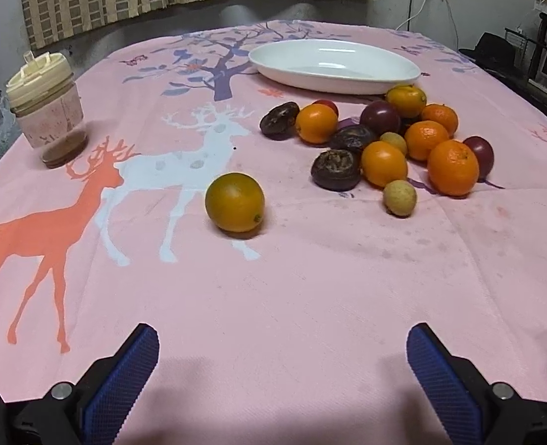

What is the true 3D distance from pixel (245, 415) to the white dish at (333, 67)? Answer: 48.2 cm
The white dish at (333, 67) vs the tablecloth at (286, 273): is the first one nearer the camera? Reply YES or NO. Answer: NO
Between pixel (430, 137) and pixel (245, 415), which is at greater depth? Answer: Pixel (430, 137)
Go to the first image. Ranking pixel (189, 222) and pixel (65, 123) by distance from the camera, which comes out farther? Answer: Pixel (65, 123)
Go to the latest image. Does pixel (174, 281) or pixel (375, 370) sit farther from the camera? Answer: Pixel (174, 281)
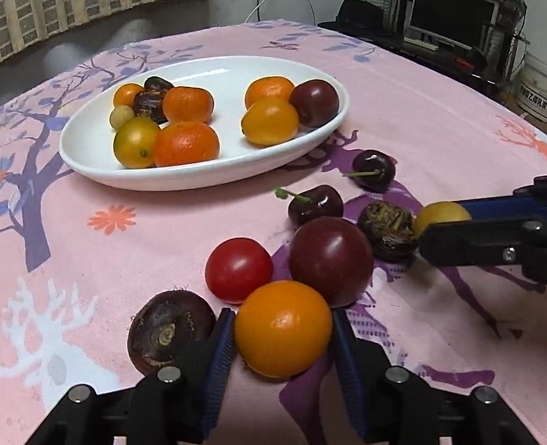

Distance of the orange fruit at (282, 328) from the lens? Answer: 10.0 cm
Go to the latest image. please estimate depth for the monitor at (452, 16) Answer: 98.2 cm
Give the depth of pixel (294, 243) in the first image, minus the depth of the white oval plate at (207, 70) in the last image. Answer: -14.2 cm
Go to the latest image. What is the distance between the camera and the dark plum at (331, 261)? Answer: 12.2 cm
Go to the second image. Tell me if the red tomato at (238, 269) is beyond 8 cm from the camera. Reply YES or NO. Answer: YES
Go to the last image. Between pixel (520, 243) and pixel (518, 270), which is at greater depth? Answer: Pixel (518, 270)
